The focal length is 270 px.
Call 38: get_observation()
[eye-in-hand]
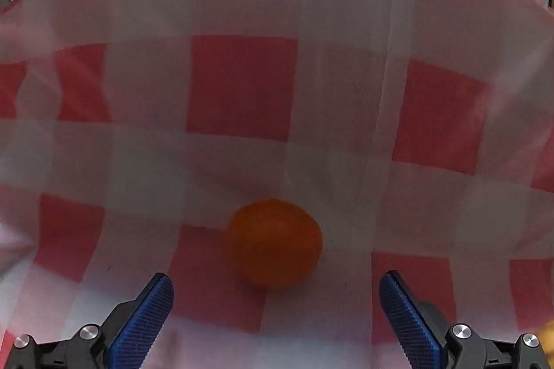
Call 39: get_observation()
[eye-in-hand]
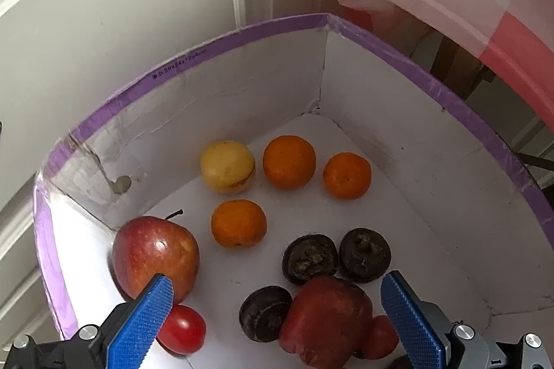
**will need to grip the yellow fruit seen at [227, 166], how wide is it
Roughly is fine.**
5 centimeters

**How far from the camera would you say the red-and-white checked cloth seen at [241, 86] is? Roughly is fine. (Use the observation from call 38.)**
13 centimeters

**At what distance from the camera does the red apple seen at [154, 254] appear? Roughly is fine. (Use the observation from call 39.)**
19 centimeters

